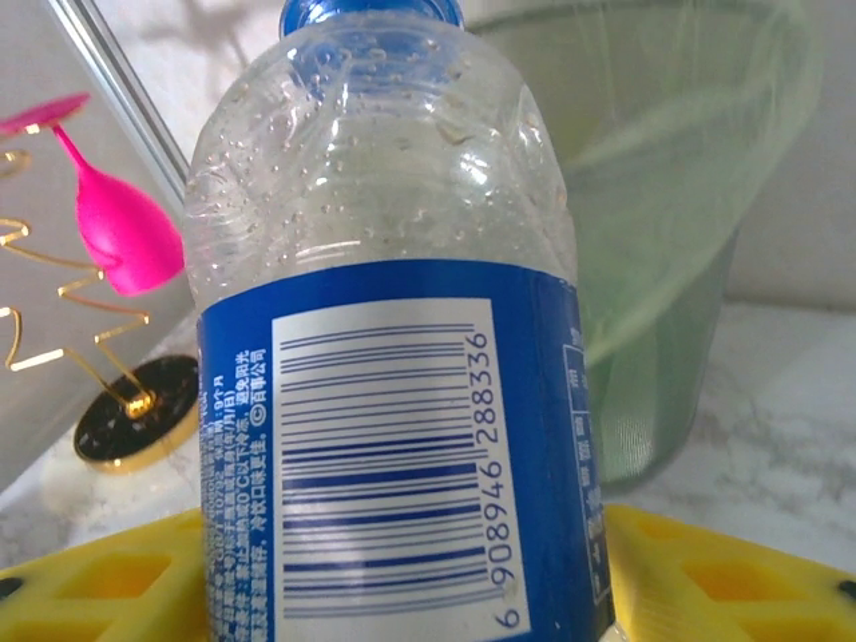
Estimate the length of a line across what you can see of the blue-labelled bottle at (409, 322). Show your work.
True size ≈ 5.2 cm
Endpoints: (199, 336), (578, 312)
Size in the image = √((578 - 199)² + (336 - 312)²) = 380 px
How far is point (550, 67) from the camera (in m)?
0.40
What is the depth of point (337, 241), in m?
0.06
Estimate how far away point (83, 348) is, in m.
0.69
